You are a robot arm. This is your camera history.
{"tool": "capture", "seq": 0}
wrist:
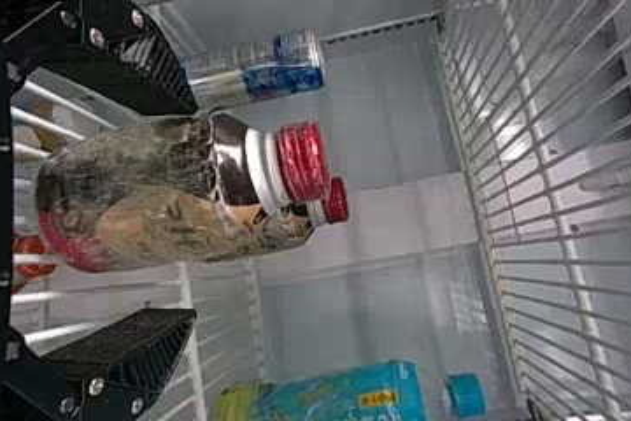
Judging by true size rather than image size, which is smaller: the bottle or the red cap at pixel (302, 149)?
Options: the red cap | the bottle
the red cap
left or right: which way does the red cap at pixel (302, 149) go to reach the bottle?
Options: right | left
left
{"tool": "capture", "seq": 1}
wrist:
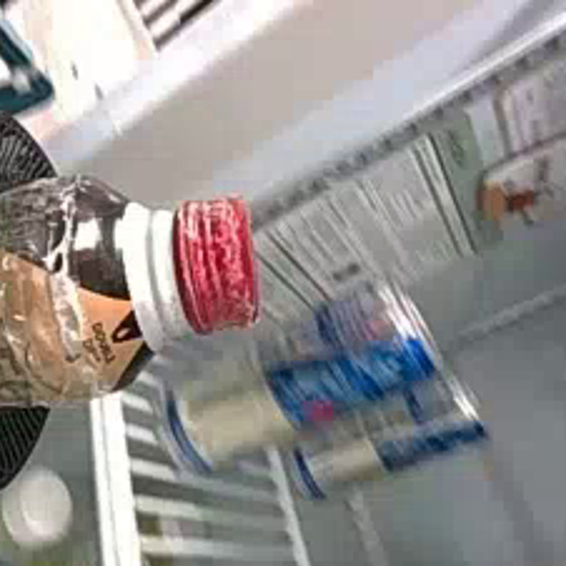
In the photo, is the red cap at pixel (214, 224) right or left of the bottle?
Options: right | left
right
